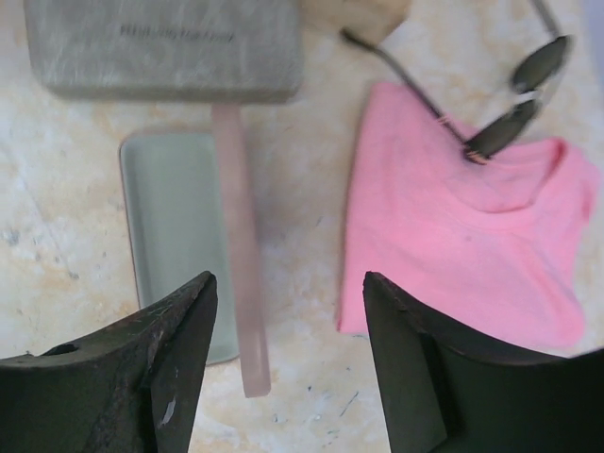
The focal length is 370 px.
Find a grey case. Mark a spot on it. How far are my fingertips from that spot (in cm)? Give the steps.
Where the fingertips would meet: at (292, 279), depth ≈ 14.9 cm
Grey case: at (209, 51), depth ≈ 23.0 cm
Ahead = object depth − fingertip depth = 23.0 − 14.9 = 8.1 cm
Right of the fingertips ≈ -5.5 cm
Down from the fingertips ≈ -13.2 cm
Straight-line distance = √(ahead² + right² + down²) = √(8.1² + (-5.5)² + (-13.2)²) = 16.4 cm
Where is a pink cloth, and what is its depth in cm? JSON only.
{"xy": [478, 241], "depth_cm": 31.2}
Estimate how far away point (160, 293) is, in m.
0.26
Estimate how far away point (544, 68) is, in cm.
30.3
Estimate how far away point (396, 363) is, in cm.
10.4
